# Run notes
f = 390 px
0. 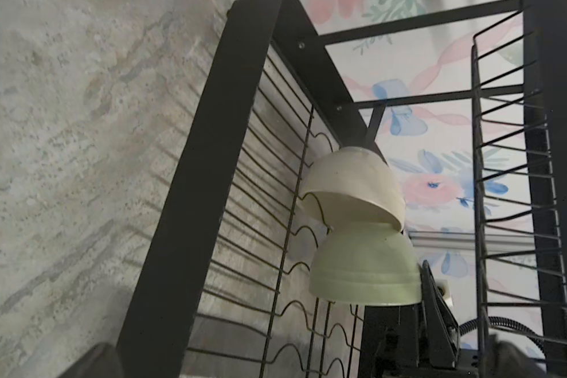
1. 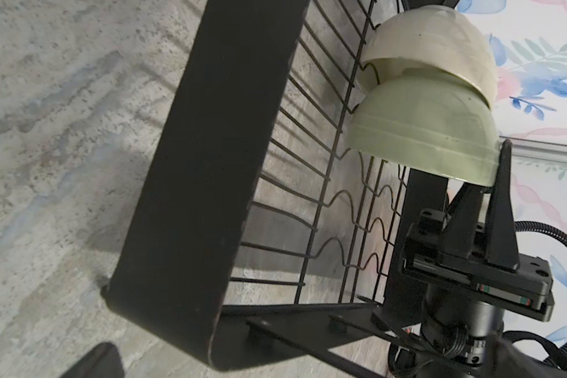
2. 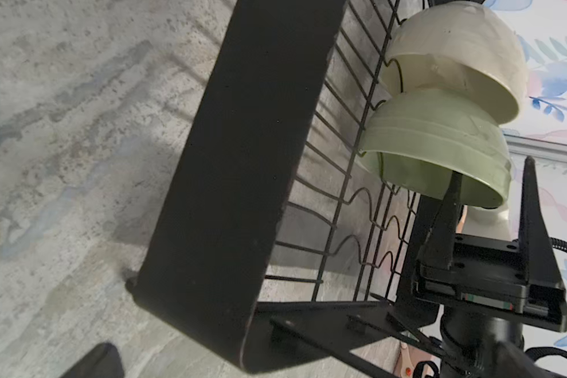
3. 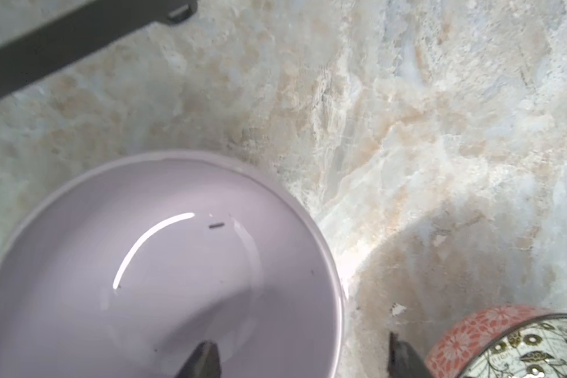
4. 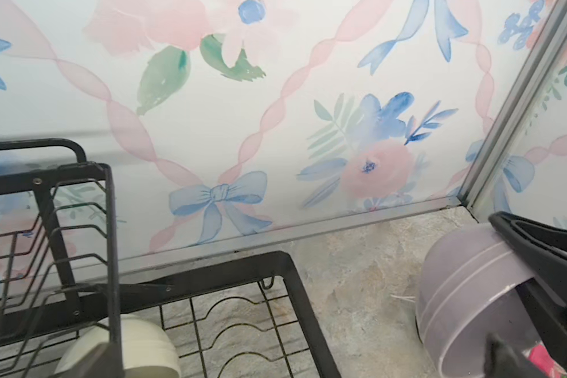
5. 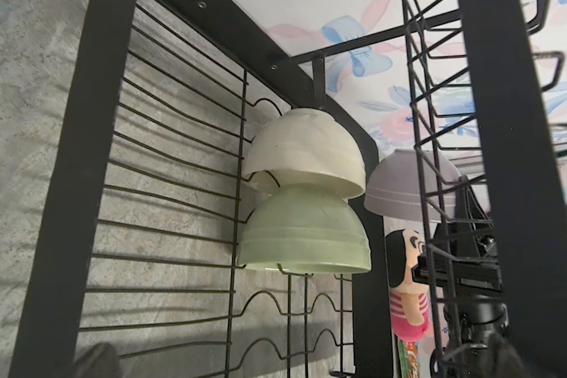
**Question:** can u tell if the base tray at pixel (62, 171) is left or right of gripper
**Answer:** left

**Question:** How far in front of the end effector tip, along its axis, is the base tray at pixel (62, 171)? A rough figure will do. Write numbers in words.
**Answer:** ten centimetres

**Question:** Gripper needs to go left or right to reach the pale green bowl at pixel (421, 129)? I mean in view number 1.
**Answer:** right

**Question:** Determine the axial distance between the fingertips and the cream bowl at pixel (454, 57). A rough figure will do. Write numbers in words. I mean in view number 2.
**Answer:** nineteen centimetres

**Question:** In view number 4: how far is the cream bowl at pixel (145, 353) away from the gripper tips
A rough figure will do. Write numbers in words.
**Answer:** thirty-two centimetres

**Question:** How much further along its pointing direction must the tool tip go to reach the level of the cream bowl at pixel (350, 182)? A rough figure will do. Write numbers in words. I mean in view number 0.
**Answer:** twenty-four centimetres

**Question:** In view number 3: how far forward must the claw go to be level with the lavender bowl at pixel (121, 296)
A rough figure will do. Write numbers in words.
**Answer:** six centimetres

